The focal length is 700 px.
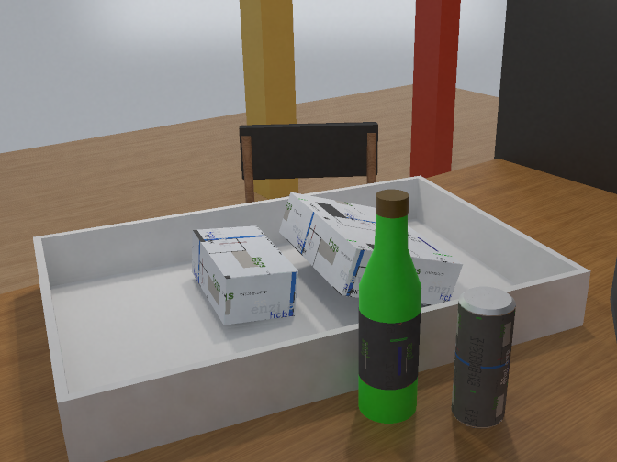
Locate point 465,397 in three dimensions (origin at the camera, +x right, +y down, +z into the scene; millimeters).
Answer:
(151, 161, 674)

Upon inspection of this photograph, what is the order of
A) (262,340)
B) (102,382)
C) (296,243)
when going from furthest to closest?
(296,243), (262,340), (102,382)

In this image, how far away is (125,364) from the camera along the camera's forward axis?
805mm

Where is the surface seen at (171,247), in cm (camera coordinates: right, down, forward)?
(-19.9, 2.3, 103.6)

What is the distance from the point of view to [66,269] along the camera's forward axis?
98.9 centimetres

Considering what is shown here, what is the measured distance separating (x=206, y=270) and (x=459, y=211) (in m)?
0.395

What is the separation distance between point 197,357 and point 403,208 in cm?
32.7

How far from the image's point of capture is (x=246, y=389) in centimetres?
69.5

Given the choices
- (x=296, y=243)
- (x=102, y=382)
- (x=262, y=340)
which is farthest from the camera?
(x=296, y=243)

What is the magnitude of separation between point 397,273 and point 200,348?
0.972 feet

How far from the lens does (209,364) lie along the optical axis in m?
0.671

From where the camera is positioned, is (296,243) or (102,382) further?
(296,243)

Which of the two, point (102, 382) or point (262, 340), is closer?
point (102, 382)

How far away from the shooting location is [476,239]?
102.6 cm

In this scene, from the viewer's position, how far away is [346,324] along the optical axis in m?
0.872

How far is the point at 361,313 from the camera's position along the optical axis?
0.671 m

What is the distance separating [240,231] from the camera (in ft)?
3.227

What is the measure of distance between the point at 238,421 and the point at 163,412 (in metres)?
0.077

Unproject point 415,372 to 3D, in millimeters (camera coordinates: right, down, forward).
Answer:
(105, 140, 690)

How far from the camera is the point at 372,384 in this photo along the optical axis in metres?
0.686

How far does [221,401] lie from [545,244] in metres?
0.618

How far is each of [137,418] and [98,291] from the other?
350mm
